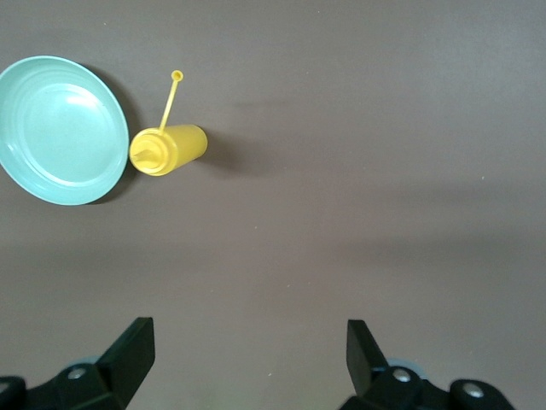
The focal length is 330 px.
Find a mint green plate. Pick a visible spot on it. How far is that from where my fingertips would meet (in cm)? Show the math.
Where the fingertips would meet: pixel (253, 326), depth ≈ 16.4 cm
Mint green plate: pixel (63, 125), depth ≈ 46.1 cm
Ahead = object depth − fingertip depth = 46.1 − 16.4 = 29.7 cm
Right of the fingertips ≈ -28.7 cm
Down from the fingertips ≈ -17.3 cm
Distance = √(ahead² + right² + down²) = √(29.7² + (-28.7)² + (-17.3)²) = 44.8 cm
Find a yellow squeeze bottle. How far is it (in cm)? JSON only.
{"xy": [159, 149], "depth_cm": 31.7}
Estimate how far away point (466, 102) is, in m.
0.43
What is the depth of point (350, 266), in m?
0.50
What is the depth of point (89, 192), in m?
0.47
